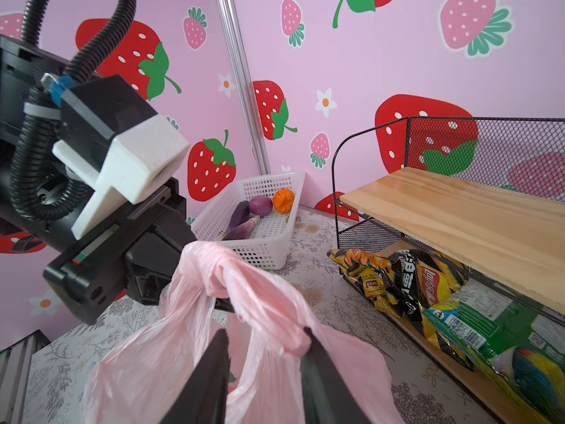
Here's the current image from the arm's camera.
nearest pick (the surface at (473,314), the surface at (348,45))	the surface at (473,314)
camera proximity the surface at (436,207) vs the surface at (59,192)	the surface at (59,192)
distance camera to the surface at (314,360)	7.6 centimetres
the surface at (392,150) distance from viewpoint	52.5 centimetres
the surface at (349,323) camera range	40.2 centimetres
